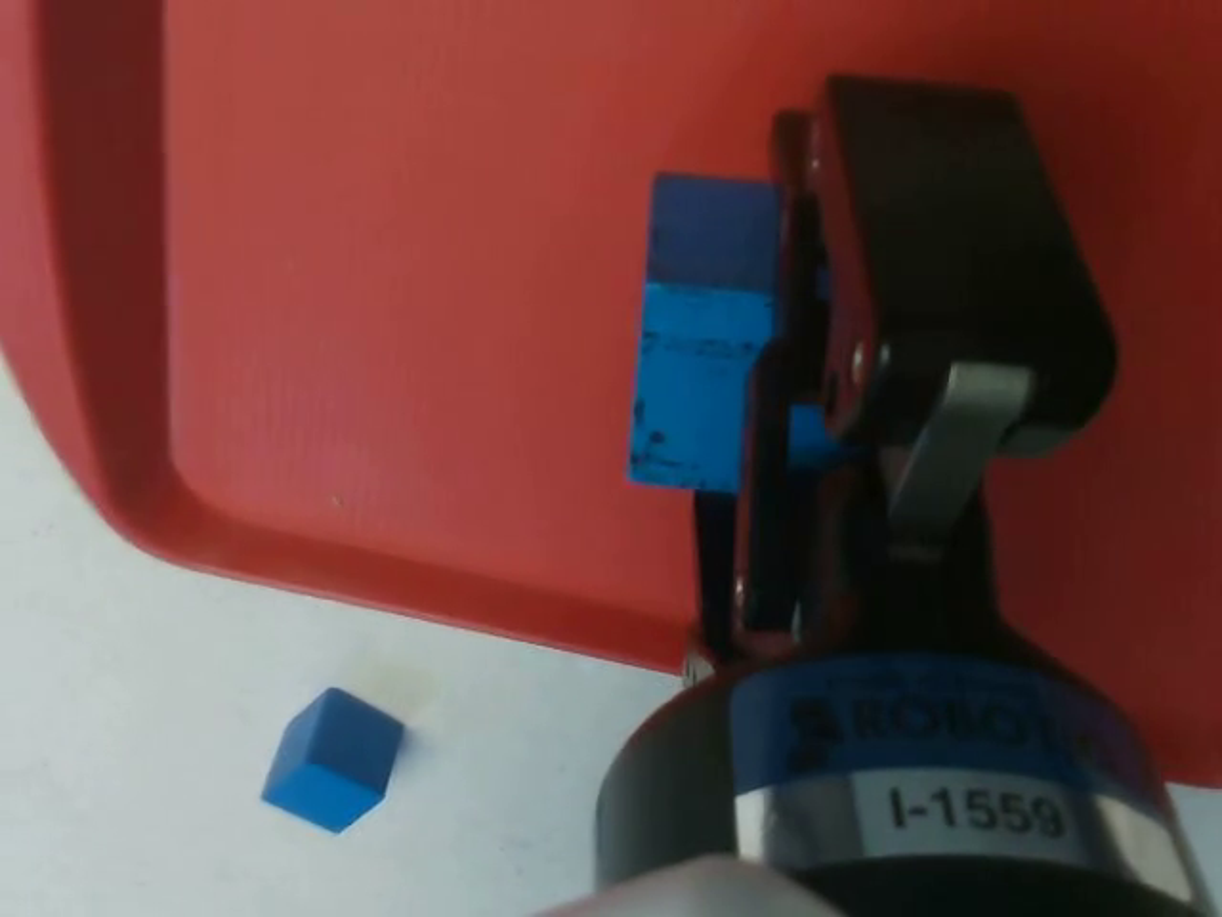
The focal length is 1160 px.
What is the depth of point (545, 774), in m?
0.395
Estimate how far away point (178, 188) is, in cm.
26.5
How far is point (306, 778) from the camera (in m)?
0.357
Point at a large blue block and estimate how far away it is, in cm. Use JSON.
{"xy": [707, 352], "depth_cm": 20.1}
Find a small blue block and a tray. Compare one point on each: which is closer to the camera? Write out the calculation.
Small blue block: pixel (335, 759), depth ≈ 35.8 cm
Tray: pixel (384, 287), depth ≈ 27.8 cm
Compare the depths: 27.8 < 35.8
Closer: tray
